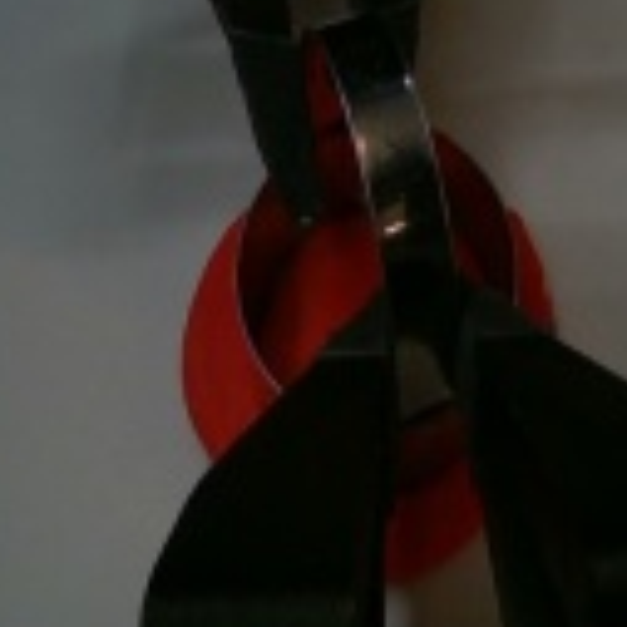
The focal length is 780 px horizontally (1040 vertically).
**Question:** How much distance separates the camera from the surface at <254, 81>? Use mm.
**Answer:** 147

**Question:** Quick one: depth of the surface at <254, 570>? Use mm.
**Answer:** 78

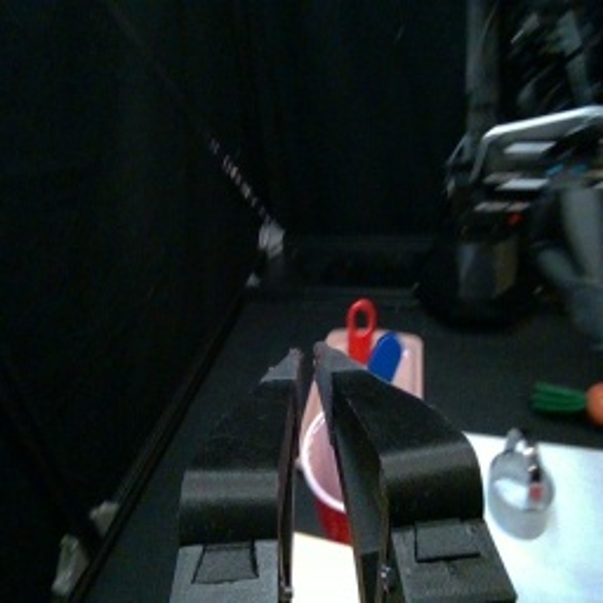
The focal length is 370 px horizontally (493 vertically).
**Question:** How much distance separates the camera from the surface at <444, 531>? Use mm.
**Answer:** 70

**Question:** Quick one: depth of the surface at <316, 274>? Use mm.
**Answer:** 725

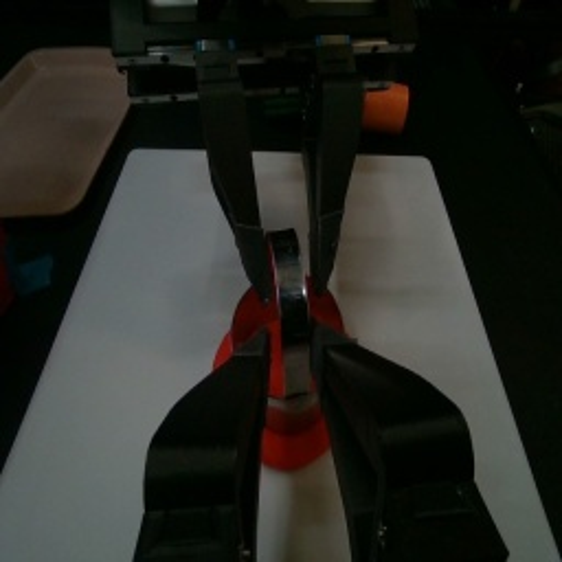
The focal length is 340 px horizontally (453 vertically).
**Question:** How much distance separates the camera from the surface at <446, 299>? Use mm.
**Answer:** 217

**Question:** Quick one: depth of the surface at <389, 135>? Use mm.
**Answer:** 305

